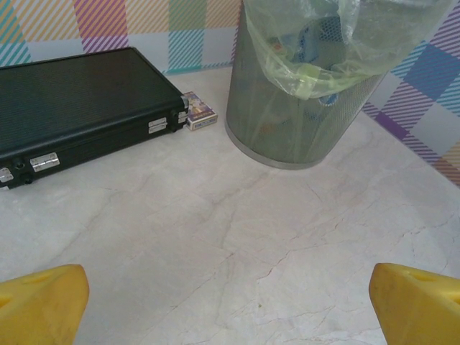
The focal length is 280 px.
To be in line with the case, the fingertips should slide 22.1 cm to the left.
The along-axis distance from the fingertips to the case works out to 33.7 cm.
